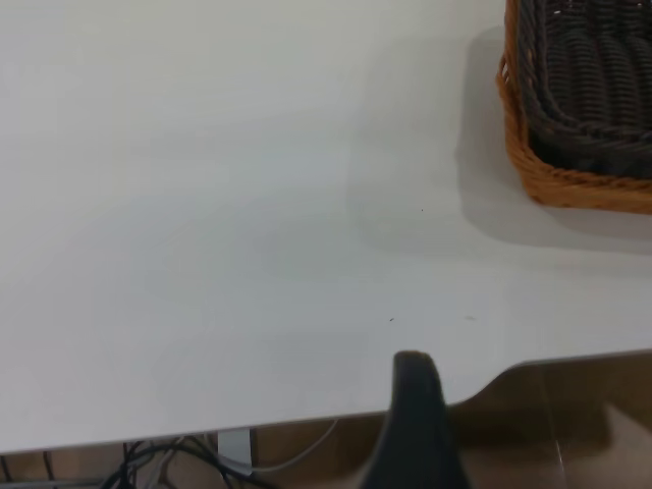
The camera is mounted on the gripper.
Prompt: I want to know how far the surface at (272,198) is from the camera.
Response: 525 mm

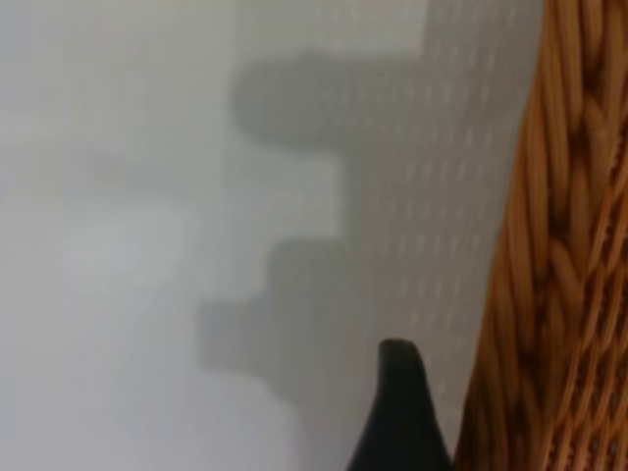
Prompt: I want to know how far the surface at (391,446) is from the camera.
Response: 86 mm

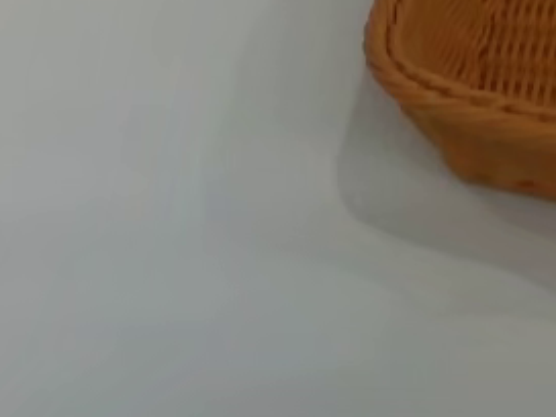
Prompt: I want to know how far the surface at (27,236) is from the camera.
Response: 579 mm

